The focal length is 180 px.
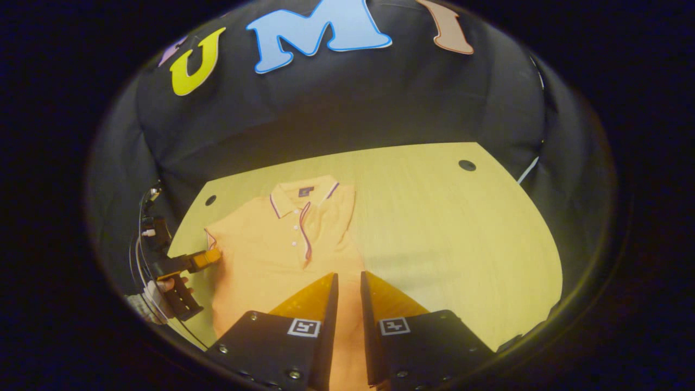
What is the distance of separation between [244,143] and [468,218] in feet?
2.224

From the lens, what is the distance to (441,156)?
0.452 metres

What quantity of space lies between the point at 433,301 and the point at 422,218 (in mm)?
180

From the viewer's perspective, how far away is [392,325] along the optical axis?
0.063 metres

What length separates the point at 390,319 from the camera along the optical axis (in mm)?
69

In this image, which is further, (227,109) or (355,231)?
(227,109)

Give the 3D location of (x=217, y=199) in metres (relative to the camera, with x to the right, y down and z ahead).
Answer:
(-0.473, -0.004, 0.498)

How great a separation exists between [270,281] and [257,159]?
18.84 inches

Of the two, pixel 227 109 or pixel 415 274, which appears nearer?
pixel 415 274

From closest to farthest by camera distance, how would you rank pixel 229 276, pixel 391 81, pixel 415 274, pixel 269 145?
pixel 415 274 → pixel 229 276 → pixel 391 81 → pixel 269 145

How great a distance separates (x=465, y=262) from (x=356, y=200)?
0.269 metres

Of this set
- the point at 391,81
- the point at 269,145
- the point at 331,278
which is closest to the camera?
the point at 331,278

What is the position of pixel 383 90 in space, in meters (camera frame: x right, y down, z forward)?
(0.092, -0.323, 0.364)

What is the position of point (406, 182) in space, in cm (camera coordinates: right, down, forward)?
(14.1, -4.7, 40.0)

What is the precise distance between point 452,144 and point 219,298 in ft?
2.686

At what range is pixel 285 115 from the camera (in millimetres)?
418

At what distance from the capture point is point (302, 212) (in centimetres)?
35.8

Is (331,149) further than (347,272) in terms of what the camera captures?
Yes

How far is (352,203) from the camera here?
1.206 ft

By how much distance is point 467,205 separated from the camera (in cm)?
31.3

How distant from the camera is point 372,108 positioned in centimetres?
41.3

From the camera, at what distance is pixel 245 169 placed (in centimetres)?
58.3

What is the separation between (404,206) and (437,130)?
336mm
